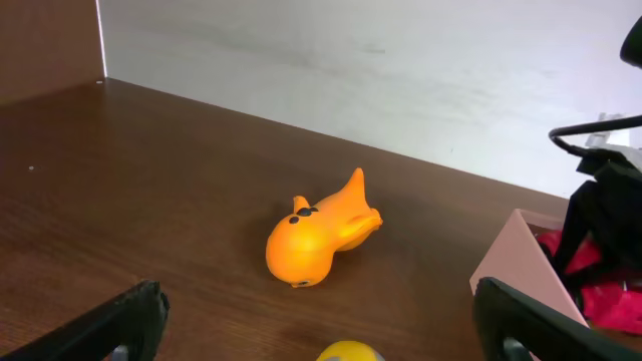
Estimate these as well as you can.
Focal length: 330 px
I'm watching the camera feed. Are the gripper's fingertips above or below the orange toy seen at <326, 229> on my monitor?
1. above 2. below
2
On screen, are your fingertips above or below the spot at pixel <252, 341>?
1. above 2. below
1
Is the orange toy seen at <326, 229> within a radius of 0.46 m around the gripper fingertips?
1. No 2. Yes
2
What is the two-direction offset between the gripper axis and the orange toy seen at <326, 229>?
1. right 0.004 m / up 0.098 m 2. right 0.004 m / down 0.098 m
2
